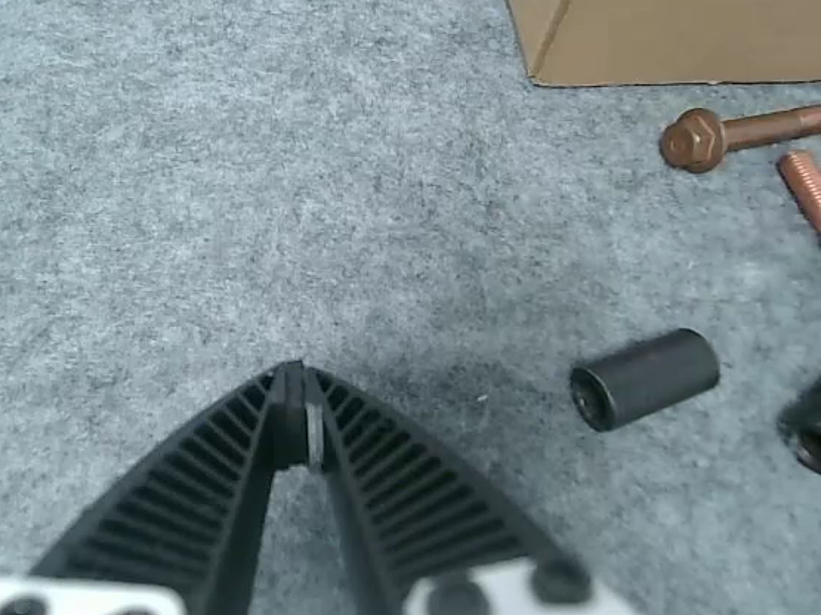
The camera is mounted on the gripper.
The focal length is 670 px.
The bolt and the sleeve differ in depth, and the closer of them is the sleeve.
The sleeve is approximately 0.018m in width.
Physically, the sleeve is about 0.038m in length.
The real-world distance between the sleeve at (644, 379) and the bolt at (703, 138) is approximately 0.087m.
